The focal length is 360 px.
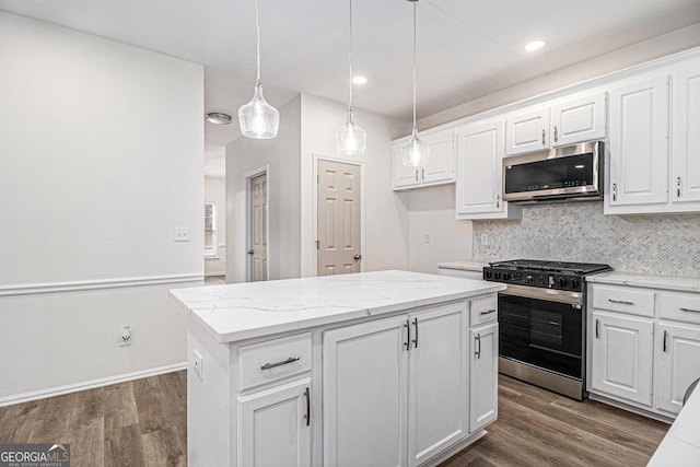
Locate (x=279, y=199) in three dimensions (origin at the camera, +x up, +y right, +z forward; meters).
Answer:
(0.42, -0.87, 4.43)

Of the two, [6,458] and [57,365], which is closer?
[6,458]

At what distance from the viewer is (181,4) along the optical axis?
2.38 metres

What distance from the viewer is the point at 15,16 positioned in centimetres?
251

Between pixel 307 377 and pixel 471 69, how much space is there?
3145 mm

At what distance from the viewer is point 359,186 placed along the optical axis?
171 inches

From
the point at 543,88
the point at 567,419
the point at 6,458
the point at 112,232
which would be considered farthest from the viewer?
the point at 543,88

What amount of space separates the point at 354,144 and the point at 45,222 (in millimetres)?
2361

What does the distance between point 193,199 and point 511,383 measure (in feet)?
10.3

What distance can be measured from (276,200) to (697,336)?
396cm

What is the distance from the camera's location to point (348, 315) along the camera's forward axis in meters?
1.44

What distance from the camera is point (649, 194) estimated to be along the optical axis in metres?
2.51

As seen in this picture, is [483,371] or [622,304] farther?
[622,304]

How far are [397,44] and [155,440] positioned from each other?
3226 millimetres

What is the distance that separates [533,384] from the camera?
2.86 m

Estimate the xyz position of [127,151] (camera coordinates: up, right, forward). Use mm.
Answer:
(670, -1818, 2926)

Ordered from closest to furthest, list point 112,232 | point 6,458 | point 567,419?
point 6,458 < point 567,419 < point 112,232

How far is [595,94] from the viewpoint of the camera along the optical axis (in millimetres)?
2756

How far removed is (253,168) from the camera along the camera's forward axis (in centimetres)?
528

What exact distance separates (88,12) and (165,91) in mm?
718

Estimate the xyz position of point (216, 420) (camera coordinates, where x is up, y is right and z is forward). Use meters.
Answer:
(-0.68, -0.49, 1.31)

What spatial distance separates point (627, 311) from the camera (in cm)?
243

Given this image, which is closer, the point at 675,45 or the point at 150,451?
the point at 150,451
